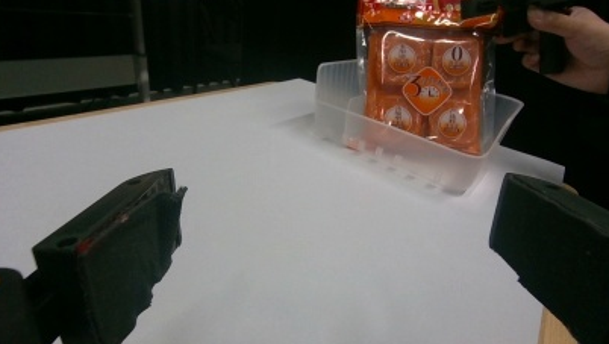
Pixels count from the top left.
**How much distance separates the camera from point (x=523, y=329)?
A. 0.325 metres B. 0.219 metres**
B

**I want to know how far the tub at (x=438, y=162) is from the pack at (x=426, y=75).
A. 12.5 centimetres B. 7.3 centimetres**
A

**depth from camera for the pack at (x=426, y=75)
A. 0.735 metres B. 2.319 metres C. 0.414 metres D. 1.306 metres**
C

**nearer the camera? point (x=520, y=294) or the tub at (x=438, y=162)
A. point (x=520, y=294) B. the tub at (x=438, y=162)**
A

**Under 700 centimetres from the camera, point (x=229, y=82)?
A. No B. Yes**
B

